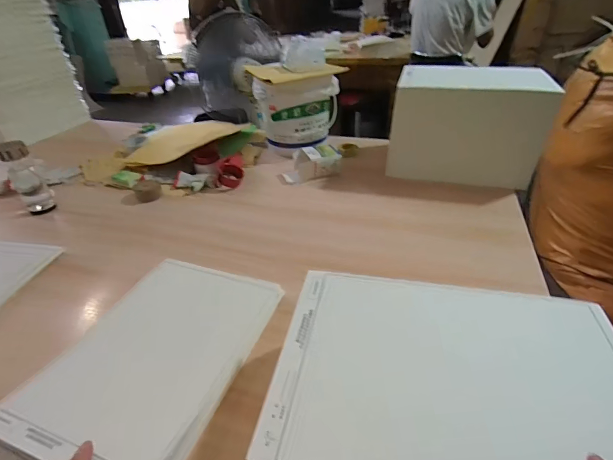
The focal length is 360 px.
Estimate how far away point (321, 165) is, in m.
0.995
